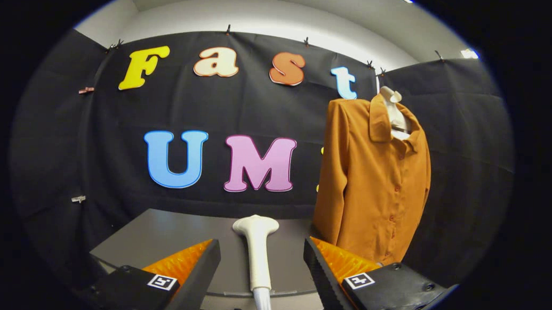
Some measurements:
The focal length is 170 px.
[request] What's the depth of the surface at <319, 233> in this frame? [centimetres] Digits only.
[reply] 41.2
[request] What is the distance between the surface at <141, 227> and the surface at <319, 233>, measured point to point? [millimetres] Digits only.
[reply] 478
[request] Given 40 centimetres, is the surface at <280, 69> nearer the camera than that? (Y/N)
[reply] N
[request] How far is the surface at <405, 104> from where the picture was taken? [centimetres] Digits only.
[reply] 95.4
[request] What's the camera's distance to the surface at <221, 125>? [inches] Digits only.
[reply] 31.3
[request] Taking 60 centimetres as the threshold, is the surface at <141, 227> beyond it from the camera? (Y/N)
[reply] N
